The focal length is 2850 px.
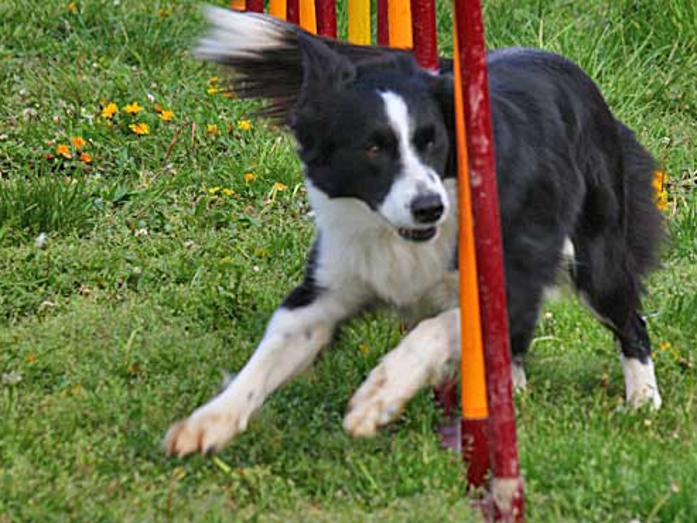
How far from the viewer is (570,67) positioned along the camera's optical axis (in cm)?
823

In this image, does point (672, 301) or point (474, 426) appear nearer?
point (474, 426)

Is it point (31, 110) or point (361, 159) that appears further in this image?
point (31, 110)

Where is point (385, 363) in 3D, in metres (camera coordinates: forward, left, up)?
(6.21, -0.08, -0.22)

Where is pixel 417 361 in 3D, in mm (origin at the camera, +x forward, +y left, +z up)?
(6242, -152, -218)

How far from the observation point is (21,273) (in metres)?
9.71

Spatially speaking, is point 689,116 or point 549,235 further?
point 689,116

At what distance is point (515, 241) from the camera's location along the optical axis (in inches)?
275

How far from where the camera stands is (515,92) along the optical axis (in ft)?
24.6

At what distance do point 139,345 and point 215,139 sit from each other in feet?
11.5

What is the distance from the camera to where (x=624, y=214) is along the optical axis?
8.48m

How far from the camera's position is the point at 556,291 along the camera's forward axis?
24.7 feet

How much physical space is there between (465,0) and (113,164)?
609 centimetres

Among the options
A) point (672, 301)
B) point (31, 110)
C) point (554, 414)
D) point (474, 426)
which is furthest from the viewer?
point (31, 110)

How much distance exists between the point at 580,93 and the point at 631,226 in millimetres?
794

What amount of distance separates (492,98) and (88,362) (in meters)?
1.78

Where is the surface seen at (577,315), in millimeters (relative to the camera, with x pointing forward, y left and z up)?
(9297, -746, -177)

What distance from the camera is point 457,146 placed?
661 cm

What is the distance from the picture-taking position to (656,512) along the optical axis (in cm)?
644

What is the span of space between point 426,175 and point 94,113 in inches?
226

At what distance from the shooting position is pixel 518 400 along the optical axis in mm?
7785

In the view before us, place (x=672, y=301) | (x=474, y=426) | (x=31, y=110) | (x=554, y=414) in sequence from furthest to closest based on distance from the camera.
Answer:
(x=31, y=110) → (x=672, y=301) → (x=554, y=414) → (x=474, y=426)

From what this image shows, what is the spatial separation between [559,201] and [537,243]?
333 millimetres
